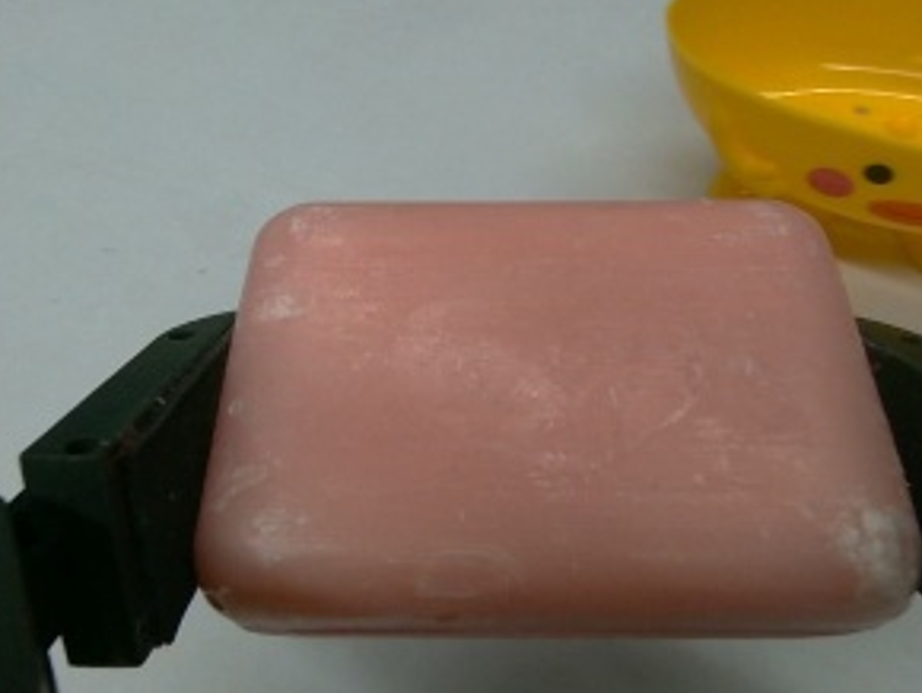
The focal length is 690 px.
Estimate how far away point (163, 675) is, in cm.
14.9
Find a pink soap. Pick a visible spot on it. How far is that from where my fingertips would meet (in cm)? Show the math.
Where the fingertips would meet: pixel (530, 364), depth ≈ 11.2 cm
Pink soap: pixel (554, 443), depth ≈ 6.9 cm
Forward = object depth - fingertip depth = 6.9 - 11.2 = -4.3 cm
Right of the fingertips ≈ -0.1 cm
Down from the fingertips ≈ 0.5 cm
Straight-line distance = √(forward² + right² + down²) = √((-4.3)² + (-0.1)² + 0.5²) = 4.3 cm
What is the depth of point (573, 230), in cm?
8.1
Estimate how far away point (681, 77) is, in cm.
16.4
